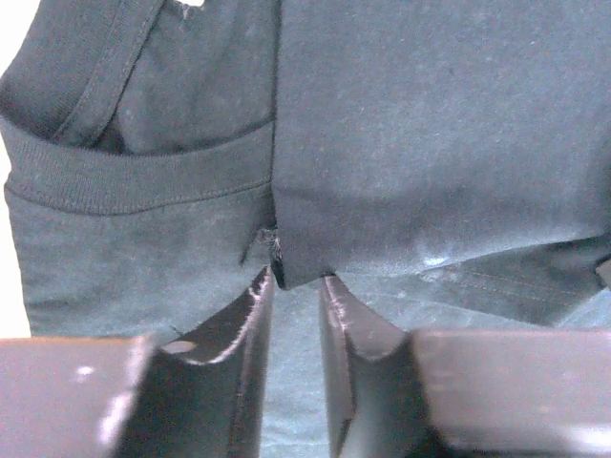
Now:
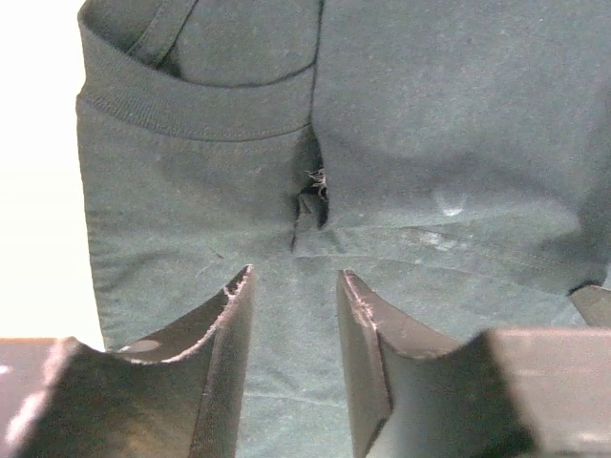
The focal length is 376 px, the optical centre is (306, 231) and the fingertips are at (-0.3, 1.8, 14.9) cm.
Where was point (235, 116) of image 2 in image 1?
[188, 179]
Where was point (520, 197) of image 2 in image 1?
[518, 238]
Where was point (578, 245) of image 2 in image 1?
[588, 273]
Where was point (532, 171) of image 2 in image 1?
[533, 203]
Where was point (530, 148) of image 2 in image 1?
[528, 178]
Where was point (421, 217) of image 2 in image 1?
[397, 268]
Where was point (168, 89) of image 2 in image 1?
[109, 167]
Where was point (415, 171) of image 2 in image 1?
[394, 215]
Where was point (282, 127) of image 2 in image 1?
[241, 181]
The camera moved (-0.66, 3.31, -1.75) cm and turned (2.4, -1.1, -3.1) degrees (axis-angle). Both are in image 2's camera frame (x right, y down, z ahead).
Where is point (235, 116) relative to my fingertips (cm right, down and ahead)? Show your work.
In image 1: (188, 179)
Lens distortion: small
Without the rotation = (188, 179) rotated by (-2.4, 1.1, 3.1) degrees = (199, 189)
Parallax in y = 189 - 116 = 73 px
Pixels from centre = 189 - 231 = -42 px
Depth = (focal length * move down - pixels from centre * move ahead) / parallax = (376 * 3.31 - (-42) * (-1.75)) / 73 = (1244.56 - 73.5) / 73 = 1171.06 / 73 = 16.0 cm
Right of the camera = (x - centre x) * depth / focal length = (235 - 306) * 16.0 / 376 = -3.0 cm
Down from the camera = (y - centre y) * depth / focal length = (116 - 231) * 16.0 / 376 = -4.9 cm
Offset = (right, down, depth) - fingertips = (-3.0, -4.9, 16.0) - (-0.3, 1.8, 14.9) = (-2.7, -6.7, 1.1) cm
Between the fingers? no
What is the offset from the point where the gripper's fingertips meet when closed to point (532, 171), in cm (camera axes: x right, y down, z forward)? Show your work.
In image 1: (533, 203)
Lens distortion: small
Without the rotation = (533, 203) rotated by (-2.4, 1.1, 3.1) degrees = (543, 231)
Parallax in y = 231 - 171 = 60 px
Pixels from centre = 231 - 231 = 0 px
Depth = (focal length * move down - pixels from centre * move ahead) / parallax = (376 * 3.31 - 0 * (-1.75)) / 60 = (1244.56 - 0) / 60 = 1244.56 / 60 = 20.7 cm
Right of the camera: about 12.6 cm
Down from the camera: about -3.3 cm
Offset = (right, down, depth) - fingertips = (12.6, -3.3, 20.7) - (-0.3, 1.8, 14.9) = (12.9, -5.1, 5.8) cm
Between the fingers? no
